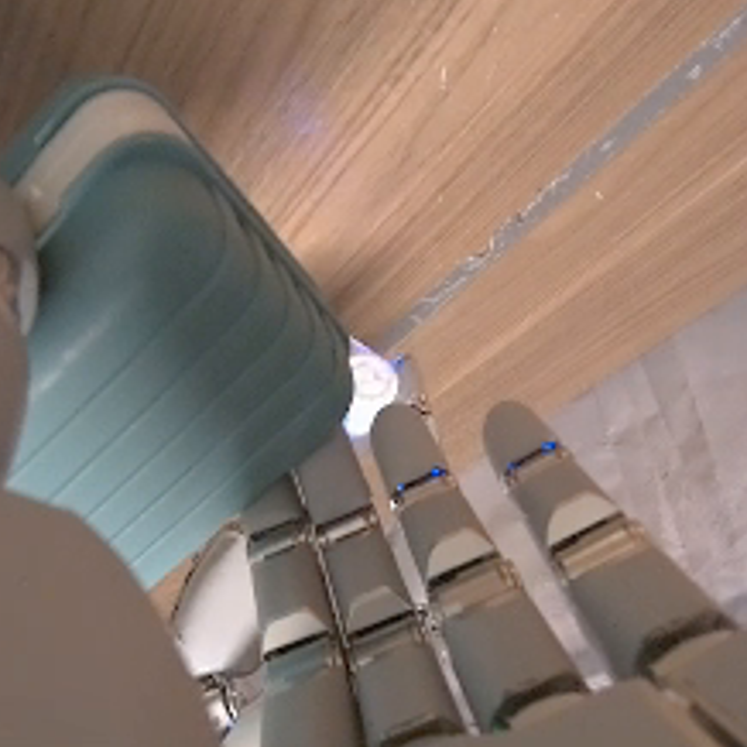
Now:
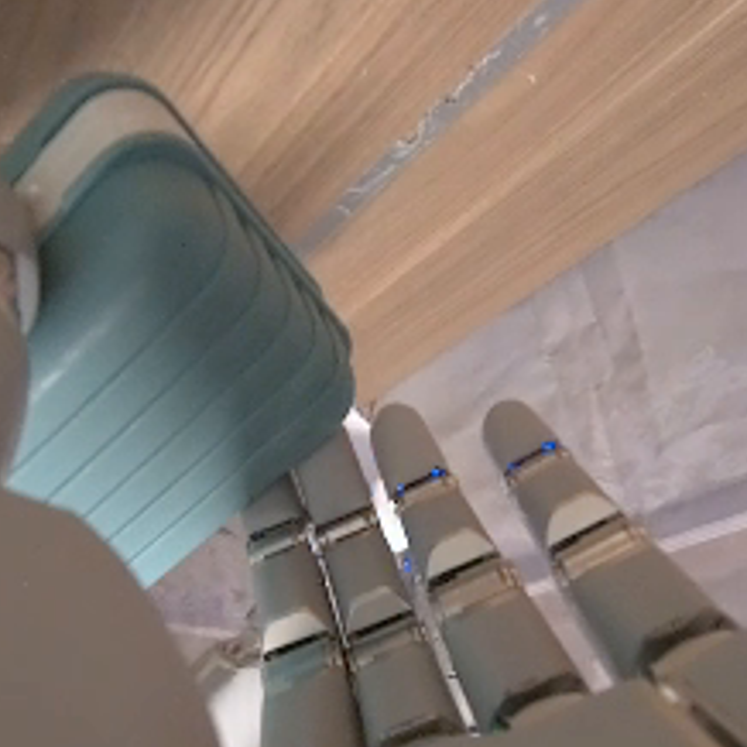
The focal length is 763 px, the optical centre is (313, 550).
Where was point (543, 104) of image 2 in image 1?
[608, 217]
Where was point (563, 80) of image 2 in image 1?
[628, 195]
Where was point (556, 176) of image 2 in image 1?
[620, 279]
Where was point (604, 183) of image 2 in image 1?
[667, 283]
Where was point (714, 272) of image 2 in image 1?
out of view
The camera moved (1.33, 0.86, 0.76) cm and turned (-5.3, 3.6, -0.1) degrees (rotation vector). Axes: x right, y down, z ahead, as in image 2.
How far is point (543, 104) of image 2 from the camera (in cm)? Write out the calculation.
Match in image 1: (608, 217)
Lens distortion: small, but non-square pixels can throw off triangulation
Depth ≈ 35.6 cm
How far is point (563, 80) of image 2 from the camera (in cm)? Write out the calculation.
Match in image 1: (628, 195)
Lens distortion: small, but non-square pixels can throw off triangulation
Depth ≈ 34.6 cm
